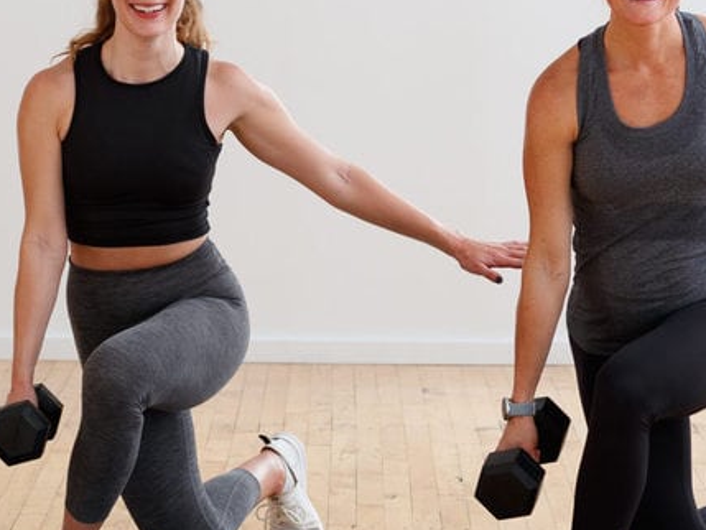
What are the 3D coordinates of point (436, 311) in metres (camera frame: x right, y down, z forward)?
(0.25, 0.14, 6.52)

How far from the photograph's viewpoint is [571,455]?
17.6ft

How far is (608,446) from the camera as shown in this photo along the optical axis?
3.46 meters

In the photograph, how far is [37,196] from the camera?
3.99 metres

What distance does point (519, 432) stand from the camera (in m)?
3.58

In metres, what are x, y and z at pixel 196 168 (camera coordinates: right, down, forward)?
(-0.29, -0.18, 4.01)

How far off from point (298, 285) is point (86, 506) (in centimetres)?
273

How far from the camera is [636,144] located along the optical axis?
3.60m

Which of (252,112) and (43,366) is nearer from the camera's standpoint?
(252,112)

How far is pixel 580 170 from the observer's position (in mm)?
3638

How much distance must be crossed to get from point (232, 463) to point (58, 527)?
0.72 meters

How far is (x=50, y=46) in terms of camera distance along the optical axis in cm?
644

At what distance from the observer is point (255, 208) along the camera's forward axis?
6497 mm

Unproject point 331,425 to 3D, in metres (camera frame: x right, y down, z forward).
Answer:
(-0.05, 0.41, 5.65)

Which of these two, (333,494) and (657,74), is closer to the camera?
(657,74)

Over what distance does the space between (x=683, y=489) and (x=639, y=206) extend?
487 mm

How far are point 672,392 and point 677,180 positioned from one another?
14.8 inches

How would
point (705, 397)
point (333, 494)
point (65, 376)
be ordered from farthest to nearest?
point (65, 376) > point (333, 494) > point (705, 397)

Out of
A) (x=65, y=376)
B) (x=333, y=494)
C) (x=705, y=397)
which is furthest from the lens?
(x=65, y=376)

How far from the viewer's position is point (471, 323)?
6511 mm

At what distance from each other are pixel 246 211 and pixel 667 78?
9.77 ft

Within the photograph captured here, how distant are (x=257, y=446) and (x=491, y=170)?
1.44 metres

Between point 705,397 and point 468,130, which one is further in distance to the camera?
point 468,130
